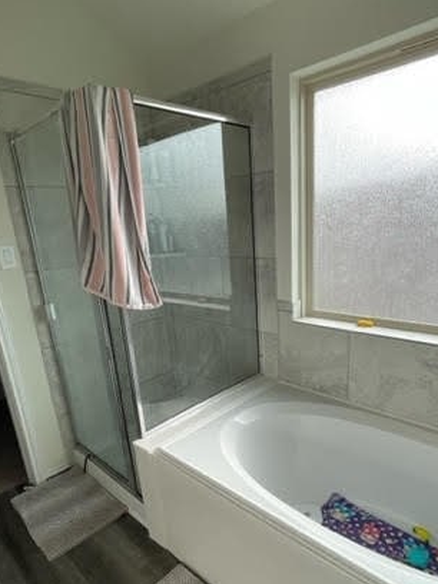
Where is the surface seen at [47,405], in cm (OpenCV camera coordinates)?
(-97, 66, 212)

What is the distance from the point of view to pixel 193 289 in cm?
198

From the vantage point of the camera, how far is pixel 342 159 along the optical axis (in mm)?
1730

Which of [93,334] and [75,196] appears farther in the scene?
[93,334]

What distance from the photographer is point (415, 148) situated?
4.93 feet

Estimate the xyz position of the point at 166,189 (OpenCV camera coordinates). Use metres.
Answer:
(-0.23, -0.44, 1.76)

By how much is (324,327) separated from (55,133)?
1422mm

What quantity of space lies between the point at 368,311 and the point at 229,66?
1.37m

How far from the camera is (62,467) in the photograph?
2.19 m

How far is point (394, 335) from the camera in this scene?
1540 mm

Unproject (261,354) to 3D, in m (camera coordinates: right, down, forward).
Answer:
(0.25, 0.37, 2.12)

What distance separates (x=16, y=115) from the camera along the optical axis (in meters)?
1.96

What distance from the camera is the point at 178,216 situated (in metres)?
1.83

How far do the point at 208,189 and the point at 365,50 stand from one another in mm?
857

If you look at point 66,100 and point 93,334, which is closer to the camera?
point 66,100

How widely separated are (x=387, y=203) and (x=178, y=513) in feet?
5.13

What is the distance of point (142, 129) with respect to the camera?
1.53 meters

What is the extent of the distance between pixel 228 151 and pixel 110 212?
0.82 m

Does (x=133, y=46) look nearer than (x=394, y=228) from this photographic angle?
No

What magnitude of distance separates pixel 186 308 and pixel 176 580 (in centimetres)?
123

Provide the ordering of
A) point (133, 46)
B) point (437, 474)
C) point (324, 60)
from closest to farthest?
point (437, 474), point (324, 60), point (133, 46)

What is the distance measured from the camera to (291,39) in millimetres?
1712

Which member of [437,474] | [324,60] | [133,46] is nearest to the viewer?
[437,474]
